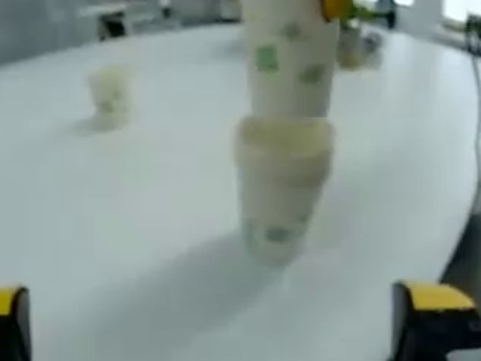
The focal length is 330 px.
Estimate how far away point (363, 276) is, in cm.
22.8
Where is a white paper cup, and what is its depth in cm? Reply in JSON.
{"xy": [282, 153], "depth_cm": 19.9}
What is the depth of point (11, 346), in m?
0.064
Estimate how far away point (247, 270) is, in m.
0.244
